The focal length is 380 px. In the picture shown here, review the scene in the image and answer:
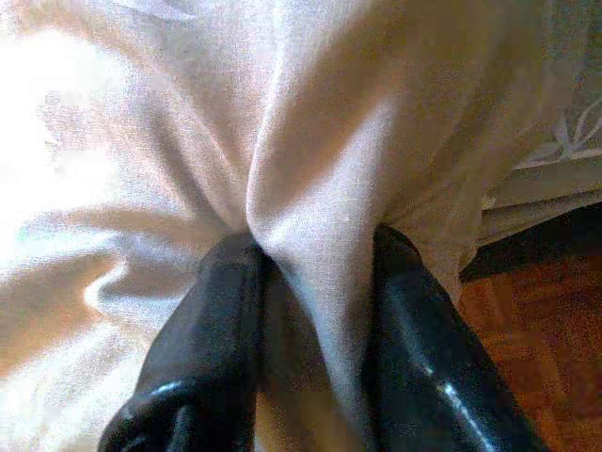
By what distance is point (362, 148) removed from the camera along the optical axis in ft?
0.23

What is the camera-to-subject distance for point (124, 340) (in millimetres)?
97

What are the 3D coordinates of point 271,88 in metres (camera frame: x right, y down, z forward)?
(-0.005, -0.024, 0.068)

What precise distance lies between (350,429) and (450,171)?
0.206ft

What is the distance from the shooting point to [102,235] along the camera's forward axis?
3.65 inches

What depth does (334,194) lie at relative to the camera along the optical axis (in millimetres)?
69

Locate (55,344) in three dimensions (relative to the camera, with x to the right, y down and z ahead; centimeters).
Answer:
(-6.7, 3.4, 10.4)

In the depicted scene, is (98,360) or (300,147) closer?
(300,147)

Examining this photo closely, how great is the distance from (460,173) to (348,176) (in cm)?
4.4

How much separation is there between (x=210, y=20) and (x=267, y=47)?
0.55 inches

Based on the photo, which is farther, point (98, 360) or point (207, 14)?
point (98, 360)

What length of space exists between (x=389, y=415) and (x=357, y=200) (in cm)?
3.6

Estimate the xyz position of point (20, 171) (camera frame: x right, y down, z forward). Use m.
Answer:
(-0.072, -0.012, 0.096)

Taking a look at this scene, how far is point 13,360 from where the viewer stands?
106mm

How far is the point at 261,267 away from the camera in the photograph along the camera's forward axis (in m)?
0.07

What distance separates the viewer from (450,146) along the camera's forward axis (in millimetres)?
89

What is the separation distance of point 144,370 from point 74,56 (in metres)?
0.07

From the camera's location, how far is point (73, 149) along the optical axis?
0.09 metres

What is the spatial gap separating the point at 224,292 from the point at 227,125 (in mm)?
35

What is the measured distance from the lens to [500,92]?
0.300 ft

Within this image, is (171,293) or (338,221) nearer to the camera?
(338,221)
